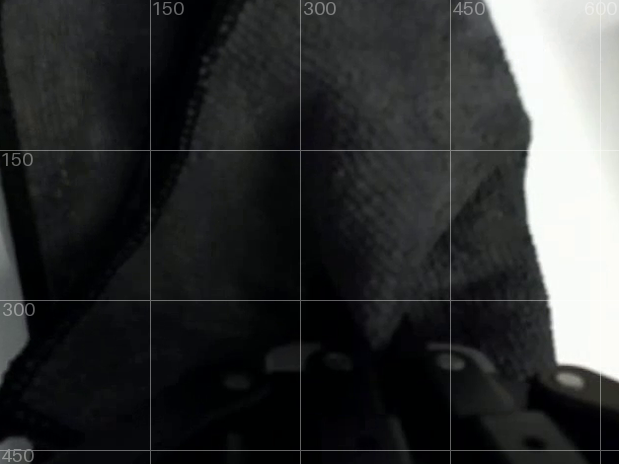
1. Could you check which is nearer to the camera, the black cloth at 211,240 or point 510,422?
point 510,422
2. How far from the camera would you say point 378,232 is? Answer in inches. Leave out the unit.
5.3
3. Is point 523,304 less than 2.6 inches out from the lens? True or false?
False.
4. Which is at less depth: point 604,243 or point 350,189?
point 350,189
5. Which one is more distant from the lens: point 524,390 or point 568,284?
point 568,284
